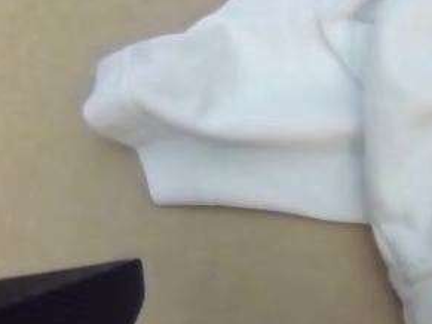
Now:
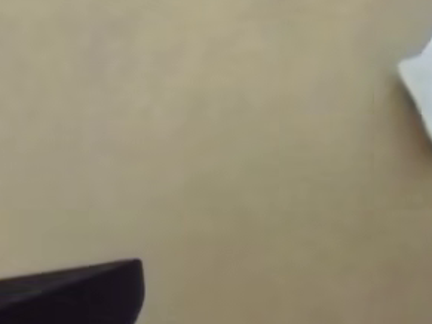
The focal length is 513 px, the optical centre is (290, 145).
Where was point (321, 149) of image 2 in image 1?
hidden
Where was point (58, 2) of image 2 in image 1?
out of view
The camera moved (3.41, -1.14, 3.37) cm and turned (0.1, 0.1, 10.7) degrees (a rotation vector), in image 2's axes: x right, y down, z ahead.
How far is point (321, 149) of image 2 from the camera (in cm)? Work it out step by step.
Match in image 1: hidden, so can't triangulate
Estimated depth ≈ 20.9 cm
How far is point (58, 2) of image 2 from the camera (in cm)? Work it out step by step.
Match in image 1: out of view, so can't triangulate
Estimated depth ≈ 23.5 cm
